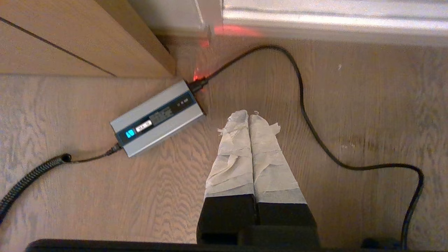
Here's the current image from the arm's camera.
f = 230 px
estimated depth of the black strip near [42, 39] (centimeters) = 38.2
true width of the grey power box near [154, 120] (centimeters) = 10.9
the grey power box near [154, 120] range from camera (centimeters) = 58.7
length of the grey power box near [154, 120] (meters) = 0.225
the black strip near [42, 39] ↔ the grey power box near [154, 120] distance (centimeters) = 27.2
